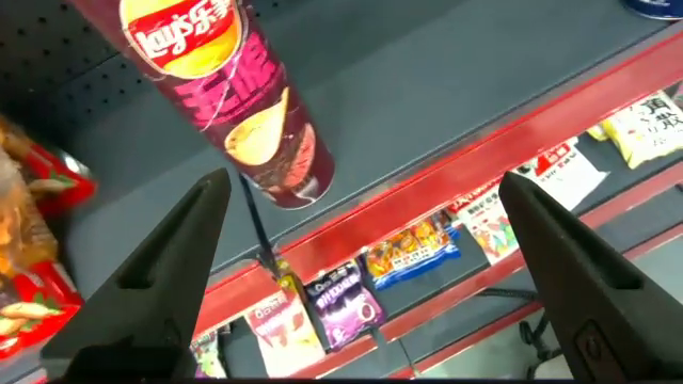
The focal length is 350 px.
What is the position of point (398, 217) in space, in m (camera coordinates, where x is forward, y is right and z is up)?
(0.284, 0.048, -0.014)

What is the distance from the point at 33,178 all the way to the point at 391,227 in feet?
1.18

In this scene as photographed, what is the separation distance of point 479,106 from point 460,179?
0.06 m

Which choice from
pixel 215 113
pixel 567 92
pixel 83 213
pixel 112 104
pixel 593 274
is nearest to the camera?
pixel 593 274

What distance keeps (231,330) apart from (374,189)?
55.2 cm

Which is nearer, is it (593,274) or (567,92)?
(593,274)

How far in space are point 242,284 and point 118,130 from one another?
272 mm

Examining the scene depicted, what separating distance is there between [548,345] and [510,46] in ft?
2.97

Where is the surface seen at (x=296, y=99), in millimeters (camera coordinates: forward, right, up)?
(223, -27, 63)

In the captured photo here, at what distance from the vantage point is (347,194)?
27.9 cm

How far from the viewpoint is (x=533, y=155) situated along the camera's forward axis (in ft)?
0.93

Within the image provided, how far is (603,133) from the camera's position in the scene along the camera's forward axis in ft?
2.17

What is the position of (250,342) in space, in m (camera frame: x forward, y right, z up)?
(0.673, -0.169, -0.274)

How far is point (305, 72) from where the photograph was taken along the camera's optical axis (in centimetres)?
36.7

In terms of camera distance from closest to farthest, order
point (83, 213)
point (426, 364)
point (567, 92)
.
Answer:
point (567, 92), point (83, 213), point (426, 364)

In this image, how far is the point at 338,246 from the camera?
0.933 feet

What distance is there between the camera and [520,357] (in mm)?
937

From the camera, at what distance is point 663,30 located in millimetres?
263

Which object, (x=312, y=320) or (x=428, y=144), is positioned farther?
(x=312, y=320)

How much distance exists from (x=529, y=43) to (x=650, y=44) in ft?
0.27

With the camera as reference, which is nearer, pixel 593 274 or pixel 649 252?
pixel 593 274

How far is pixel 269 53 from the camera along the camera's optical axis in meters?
0.19

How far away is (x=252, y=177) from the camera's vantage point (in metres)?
0.25
